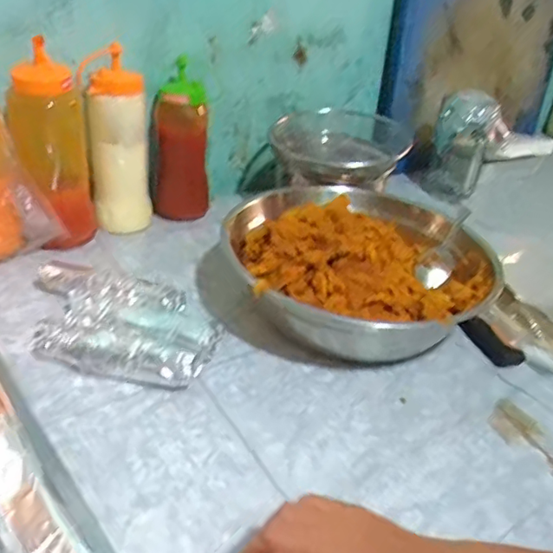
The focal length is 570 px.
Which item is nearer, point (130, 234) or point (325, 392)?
point (325, 392)

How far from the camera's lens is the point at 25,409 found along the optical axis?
1.368ft

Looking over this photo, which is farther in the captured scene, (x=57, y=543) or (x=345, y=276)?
(x=345, y=276)

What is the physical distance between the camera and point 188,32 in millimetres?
726

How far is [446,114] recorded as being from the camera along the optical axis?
900 mm

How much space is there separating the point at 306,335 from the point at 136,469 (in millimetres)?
212

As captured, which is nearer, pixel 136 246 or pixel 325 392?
pixel 325 392

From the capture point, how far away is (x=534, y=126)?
4.614 ft

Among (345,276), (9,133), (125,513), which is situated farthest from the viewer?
(9,133)

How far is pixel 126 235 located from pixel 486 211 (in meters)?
0.571

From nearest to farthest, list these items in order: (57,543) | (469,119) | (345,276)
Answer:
(57,543) → (345,276) → (469,119)

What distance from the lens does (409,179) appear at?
3.295 feet

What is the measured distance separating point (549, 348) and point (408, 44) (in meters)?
0.558

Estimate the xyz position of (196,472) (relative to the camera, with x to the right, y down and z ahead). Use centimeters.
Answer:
(-6.2, 15.1, 43.6)

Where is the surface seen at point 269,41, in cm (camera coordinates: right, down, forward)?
(-1.0, -32.8, 79.1)

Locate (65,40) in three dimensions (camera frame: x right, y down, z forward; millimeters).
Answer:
(-242, -271, 649)

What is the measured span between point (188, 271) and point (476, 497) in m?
0.398

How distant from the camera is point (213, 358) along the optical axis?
54.4 cm

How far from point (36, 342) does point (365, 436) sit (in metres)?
0.311

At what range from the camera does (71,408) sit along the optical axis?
1.564ft

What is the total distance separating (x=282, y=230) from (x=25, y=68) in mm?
314

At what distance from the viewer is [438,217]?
66.7 centimetres

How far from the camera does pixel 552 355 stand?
0.576 m
